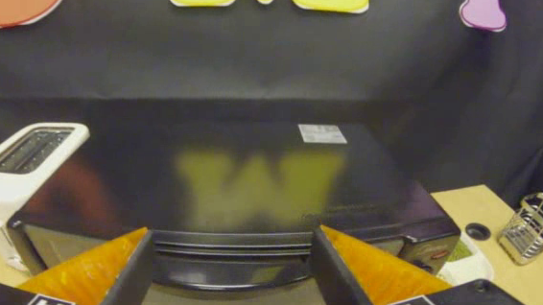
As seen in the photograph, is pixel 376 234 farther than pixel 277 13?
No

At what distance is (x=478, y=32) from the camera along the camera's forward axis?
49.9cm

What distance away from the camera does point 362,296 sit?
9.2 cm

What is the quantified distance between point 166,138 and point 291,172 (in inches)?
5.25

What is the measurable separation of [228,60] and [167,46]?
103mm

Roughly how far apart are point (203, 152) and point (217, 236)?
0.12m

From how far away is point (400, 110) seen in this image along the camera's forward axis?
55.9 centimetres

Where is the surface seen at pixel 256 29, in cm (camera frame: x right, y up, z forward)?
(-2.0, 22.3, 45.4)

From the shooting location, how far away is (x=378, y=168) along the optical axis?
0.898 feet

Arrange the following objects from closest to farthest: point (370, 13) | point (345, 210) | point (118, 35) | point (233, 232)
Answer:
point (233, 232)
point (345, 210)
point (118, 35)
point (370, 13)

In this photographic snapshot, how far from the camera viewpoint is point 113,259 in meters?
0.11

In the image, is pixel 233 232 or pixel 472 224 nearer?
pixel 233 232

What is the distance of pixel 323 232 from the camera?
15.2 cm

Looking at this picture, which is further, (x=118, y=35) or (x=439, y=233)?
(x=118, y=35)

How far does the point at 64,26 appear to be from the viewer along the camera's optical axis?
384 mm

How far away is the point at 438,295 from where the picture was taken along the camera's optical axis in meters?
0.08

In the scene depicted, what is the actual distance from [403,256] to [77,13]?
56.4 cm

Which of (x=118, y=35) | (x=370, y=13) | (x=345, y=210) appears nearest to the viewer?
(x=345, y=210)

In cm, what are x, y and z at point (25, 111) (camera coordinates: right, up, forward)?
(-44.6, 7.0, 42.6)

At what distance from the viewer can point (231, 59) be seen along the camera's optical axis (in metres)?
0.47

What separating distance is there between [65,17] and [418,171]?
0.78 meters

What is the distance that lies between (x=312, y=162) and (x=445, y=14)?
18.96 inches

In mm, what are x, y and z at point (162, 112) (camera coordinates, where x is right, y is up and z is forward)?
(-179, 73, 482)
